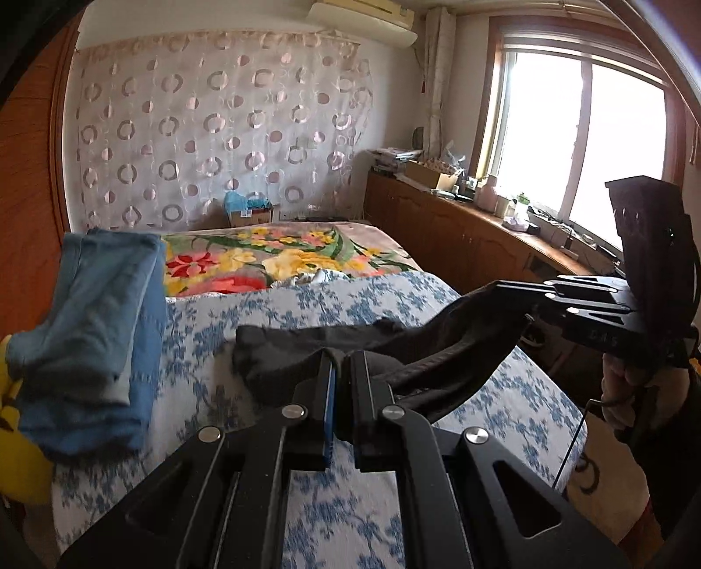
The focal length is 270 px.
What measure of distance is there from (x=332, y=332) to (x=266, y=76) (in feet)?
6.312

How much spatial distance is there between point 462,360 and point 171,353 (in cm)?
32.4

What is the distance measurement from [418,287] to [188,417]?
0.439 meters

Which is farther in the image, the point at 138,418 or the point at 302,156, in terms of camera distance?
the point at 302,156

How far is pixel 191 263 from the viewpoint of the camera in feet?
3.053

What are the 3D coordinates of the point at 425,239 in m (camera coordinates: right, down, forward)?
(0.552, -0.391, 1.762)

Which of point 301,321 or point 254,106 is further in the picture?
point 254,106

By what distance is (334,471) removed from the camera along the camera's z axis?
21.4 cm

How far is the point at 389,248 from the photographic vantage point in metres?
1.329

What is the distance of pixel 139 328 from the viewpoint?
0.216 metres

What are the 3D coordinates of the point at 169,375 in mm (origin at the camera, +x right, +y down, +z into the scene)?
(-206, 93, 262)

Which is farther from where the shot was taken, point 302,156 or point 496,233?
point 302,156

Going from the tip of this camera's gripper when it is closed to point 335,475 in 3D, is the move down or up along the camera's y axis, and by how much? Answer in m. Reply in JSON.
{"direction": "down", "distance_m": 0.129}

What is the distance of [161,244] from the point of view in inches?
11.47

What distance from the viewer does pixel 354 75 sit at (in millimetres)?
1574

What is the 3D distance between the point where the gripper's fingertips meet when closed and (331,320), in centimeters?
26.6

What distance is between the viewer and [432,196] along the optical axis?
64.45 inches

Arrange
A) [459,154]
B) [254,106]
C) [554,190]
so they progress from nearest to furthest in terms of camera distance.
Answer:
[554,190] < [254,106] < [459,154]

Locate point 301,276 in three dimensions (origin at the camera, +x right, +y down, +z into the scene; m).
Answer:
(-0.154, -0.071, 0.961)

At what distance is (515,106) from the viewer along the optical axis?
1303 mm

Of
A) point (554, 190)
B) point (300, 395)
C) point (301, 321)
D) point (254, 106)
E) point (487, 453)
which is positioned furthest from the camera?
point (254, 106)

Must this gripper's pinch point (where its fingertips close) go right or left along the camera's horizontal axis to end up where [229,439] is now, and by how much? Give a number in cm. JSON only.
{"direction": "left", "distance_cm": 3.3}

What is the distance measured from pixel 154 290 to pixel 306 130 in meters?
1.895

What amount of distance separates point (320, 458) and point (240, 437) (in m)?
0.024

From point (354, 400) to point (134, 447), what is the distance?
0.795 ft

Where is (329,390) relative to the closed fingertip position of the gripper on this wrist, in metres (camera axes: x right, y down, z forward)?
(-0.005, -0.004, -0.044)

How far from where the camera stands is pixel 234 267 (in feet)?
3.144
